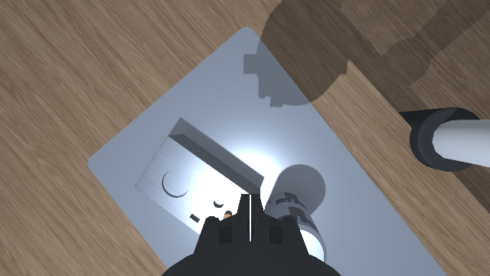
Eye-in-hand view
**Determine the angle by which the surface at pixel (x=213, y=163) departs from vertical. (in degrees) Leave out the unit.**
1

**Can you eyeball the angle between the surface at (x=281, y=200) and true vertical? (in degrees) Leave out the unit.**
0

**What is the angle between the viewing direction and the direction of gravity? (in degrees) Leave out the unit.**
6

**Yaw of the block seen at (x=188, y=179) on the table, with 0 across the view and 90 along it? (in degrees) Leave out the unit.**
35

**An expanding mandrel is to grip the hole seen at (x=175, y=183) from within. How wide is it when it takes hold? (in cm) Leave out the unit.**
4

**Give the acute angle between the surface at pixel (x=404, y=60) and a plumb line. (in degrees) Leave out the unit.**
90

